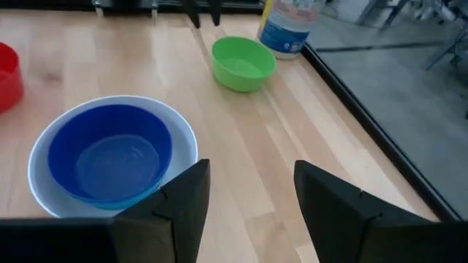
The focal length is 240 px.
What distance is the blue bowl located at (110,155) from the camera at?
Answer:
29.1 cm
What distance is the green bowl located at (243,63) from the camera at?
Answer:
48.1 cm
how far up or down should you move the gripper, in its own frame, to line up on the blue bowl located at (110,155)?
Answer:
7.4 cm down
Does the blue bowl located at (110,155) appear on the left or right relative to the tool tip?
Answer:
left
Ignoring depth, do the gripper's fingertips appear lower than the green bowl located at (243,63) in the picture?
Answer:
yes
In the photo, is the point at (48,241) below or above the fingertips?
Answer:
below
